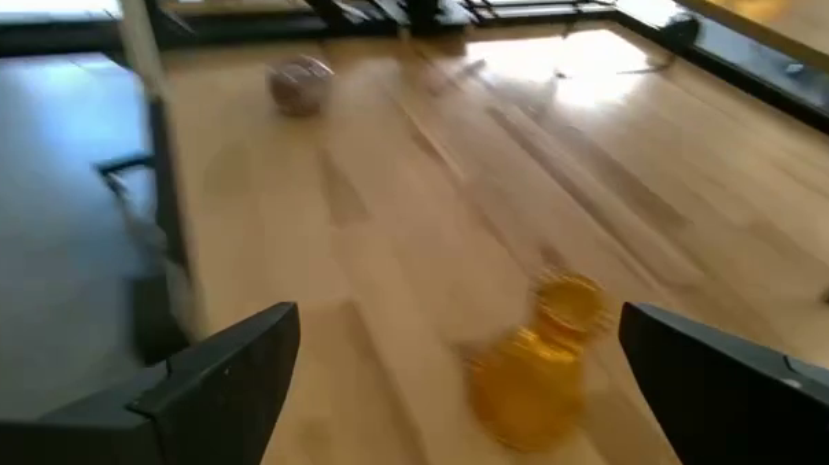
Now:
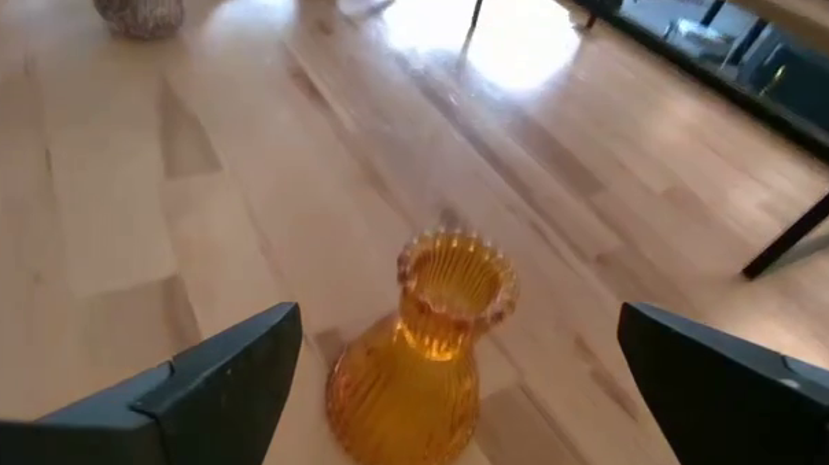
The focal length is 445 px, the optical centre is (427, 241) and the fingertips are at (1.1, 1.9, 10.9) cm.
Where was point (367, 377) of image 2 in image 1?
[502, 373]
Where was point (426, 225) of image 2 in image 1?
[531, 260]
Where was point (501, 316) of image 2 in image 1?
[596, 332]
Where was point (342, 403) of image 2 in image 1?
[483, 393]
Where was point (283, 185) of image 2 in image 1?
[416, 229]
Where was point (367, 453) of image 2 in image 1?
[501, 429]
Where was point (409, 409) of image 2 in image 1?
[534, 396]
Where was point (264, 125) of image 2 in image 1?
[396, 180]
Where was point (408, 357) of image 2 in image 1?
[535, 358]
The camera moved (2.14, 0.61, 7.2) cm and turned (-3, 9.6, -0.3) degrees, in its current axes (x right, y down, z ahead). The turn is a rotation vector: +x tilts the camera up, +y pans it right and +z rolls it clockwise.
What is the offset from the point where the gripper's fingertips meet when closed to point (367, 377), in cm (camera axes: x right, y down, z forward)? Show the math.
Match in image 1: (502, 373)
Lens distortion: small
Without the rotation = (502, 373) rotated by (3, -9.6, 0.3) degrees = (426, 347)
Disparity in x = 426 - 367 = 59 px
Pixels from centre = 426 - 427 = -1 px
Depth = (focal length * move right - pixels from centre * move ahead) / disparity = (445 * 2.14 - (-1) * 7.2) / 59 = (952.3 - (-7.2)) / 59 = 959.5 / 59 = 16.3 cm
Right of the camera = (x - centre x) * depth / focal length = (367 - 427) * 16.3 / 445 = -2.2 cm
Down from the camera = (y - centre y) * depth / focal length = (377 - 241) * 16.3 / 445 = 5.0 cm
From the fingertips = (right, down, depth) - fingertips = (-2.2, 5.0, 16.3) - (1.1, 1.9, 10.9) = (-3.3, 3.1, 5.4) cm
If I closed now, would that point be between the fingertips? no
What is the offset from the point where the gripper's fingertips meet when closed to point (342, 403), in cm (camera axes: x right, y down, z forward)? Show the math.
Match in image 1: (483, 393)
Lens distortion: small
Without the rotation = (483, 393) rotated by (3, -9.6, 0.3) degrees = (407, 367)
Disparity in x = 407 - 342 = 65 px
Pixels from centre = 407 - 427 = -20 px
Depth = (focal length * move right - pixels from centre * move ahead) / disparity = (445 * 2.14 - (-20) * 7.2) / 65 = (952.3 - (-144)) / 65 = 1096.3 / 65 = 16.9 cm
Right of the camera = (x - centre x) * depth / focal length = (342 - 427) * 16.9 / 445 = -3.2 cm
Down from the camera = (y - centre y) * depth / focal length = (403 - 241) * 16.9 / 445 = 6.2 cm
From the fingertips = (right, down, depth) - fingertips = (-3.2, 6.2, 16.9) - (1.1, 1.9, 10.9) = (-4.3, 4.3, 6.0) cm
If I closed now, would that point be between the fingertips? no
